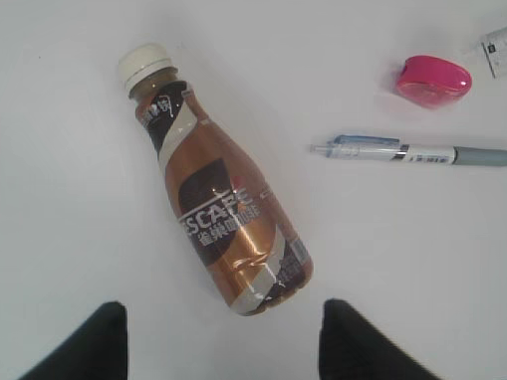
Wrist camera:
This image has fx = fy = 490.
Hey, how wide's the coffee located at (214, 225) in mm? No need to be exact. 53
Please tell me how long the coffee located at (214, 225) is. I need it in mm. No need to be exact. 164
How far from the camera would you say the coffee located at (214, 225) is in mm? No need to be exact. 268
